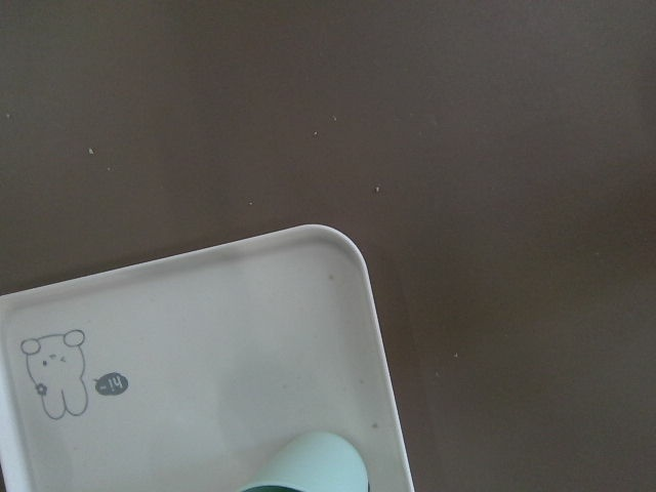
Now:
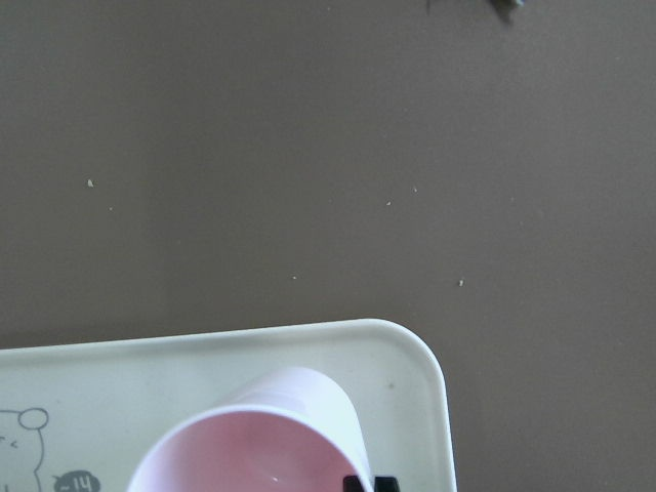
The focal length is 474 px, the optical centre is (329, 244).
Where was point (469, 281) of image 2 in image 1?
[383, 186]
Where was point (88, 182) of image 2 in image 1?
[89, 150]
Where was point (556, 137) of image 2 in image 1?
[439, 58]
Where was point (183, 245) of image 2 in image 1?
[165, 190]
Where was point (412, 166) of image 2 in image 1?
[329, 100]
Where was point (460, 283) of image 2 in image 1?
[377, 189]
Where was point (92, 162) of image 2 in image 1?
[91, 135]
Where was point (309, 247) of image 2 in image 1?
[258, 177]
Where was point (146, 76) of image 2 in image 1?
[121, 61]
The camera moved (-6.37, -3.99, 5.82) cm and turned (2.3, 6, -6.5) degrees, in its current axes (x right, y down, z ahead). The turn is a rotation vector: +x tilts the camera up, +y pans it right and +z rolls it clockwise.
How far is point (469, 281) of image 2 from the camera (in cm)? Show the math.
Match in image 1: (383, 186)
Lens distortion: small
Without the rotation = (383, 186) rotated by (-2.3, -6, 6.5) degrees = (338, 209)
Disparity in x = 338 − 469 = -131 px
Pixels from centre = 338 − 329 = 9 px
Depth = (focal length × move right − pixels from centre × move ahead) ÷ disparity = (474 × (-6.37) − 9 × 5.82) ÷ (-131) = (-3019.38 − 52.38) ÷ (-131) = -3071.76 ÷ (-131) = 23.4 cm
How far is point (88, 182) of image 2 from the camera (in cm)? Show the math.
Match in image 1: (89, 150)
Lens distortion: small
Without the rotation = (89, 150) rotated by (-2.3, -6, 6.5) degrees = (38, 134)
Disparity in x = 38 − 88 = -50 px
Pixels from centre = 38 − 329 = -291 px
Depth = (focal length × move right − pixels from centre × move ahead) ÷ disparity = (474 × (-6.37) − (-291) × 5.82) ÷ (-50) = (-3019.38 − (-1693.62)) ÷ (-50) = -1325.76 ÷ (-50) = 26.5 cm
